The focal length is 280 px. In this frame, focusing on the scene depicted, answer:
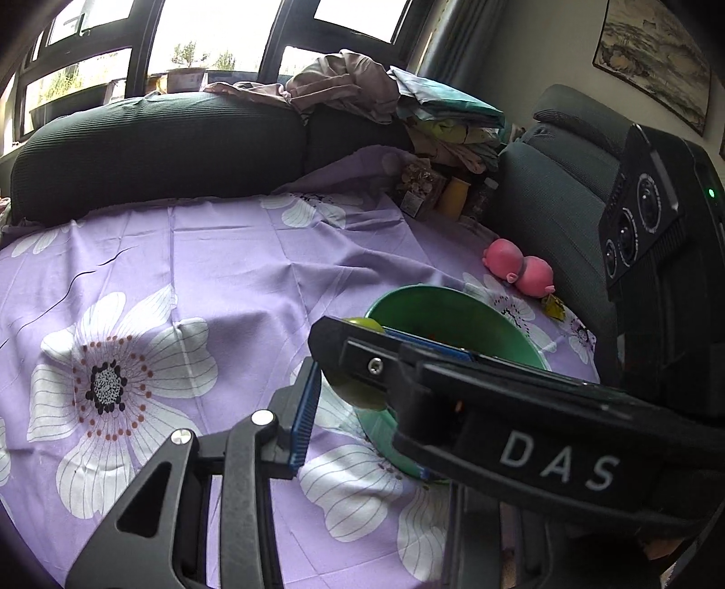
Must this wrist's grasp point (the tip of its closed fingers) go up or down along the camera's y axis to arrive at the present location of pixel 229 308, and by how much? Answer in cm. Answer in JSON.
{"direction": "up", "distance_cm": 2.3}

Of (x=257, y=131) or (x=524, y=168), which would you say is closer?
(x=257, y=131)

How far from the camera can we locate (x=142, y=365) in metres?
0.19

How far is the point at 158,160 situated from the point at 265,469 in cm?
56.4

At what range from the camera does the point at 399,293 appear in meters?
0.27

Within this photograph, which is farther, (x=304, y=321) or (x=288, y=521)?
(x=304, y=321)

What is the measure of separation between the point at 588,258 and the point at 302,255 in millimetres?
677

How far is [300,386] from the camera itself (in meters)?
0.09

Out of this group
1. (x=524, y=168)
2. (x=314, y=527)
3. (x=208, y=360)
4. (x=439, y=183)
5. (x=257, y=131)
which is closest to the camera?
(x=314, y=527)

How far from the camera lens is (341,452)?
0.18 metres

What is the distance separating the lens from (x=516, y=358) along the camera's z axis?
0.899 feet

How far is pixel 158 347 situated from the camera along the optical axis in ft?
0.66

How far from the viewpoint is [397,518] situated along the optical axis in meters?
0.15

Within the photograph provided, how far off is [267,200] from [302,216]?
92mm

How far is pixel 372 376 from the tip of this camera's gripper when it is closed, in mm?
51

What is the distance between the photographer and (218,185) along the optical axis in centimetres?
46.4

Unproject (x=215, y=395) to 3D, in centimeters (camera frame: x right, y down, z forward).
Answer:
(-13.1, 8.7, 21.1)

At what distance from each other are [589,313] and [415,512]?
0.65m

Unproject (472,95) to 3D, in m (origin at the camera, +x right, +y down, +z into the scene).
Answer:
(0.526, -0.977, 1.016)

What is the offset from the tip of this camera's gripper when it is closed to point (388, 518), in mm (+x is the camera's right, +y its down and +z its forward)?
(17, 120, 18)

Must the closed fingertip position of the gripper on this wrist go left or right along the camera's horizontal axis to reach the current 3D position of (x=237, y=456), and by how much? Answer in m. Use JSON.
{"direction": "left", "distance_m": 0.034}

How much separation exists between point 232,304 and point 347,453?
187 millimetres

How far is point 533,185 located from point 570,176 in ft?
0.53

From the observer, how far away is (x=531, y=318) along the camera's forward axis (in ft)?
1.61

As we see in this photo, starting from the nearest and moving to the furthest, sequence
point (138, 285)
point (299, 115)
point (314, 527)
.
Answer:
point (314, 527), point (138, 285), point (299, 115)

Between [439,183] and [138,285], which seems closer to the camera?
[138,285]

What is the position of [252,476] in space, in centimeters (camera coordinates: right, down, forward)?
(-2.8, 4.5, 5.4)
